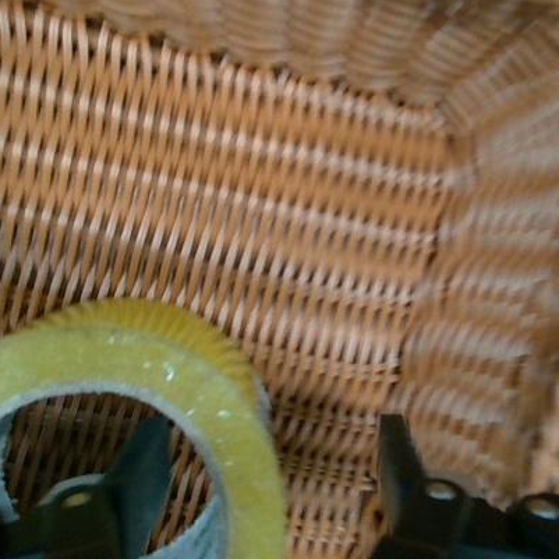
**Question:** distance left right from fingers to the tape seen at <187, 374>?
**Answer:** 21 mm left

